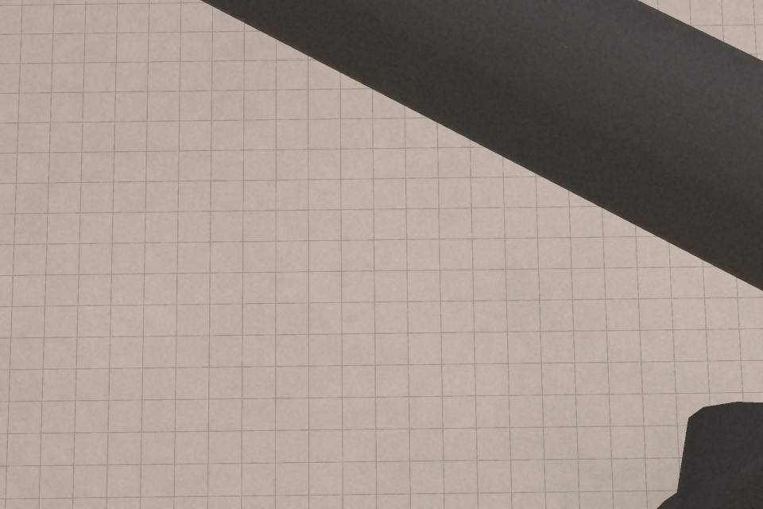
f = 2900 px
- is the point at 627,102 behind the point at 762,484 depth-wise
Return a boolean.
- false
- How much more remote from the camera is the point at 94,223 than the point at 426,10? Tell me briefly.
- Close to 33.4 centimetres.
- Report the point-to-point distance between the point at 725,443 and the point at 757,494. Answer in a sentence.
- The distance is about 4.6 centimetres.
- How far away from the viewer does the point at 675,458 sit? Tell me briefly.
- Estimated at 103.9 centimetres.
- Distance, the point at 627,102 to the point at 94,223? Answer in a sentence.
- I'd say 39.4 centimetres.
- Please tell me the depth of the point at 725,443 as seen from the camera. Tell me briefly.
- Approximately 90.5 centimetres.
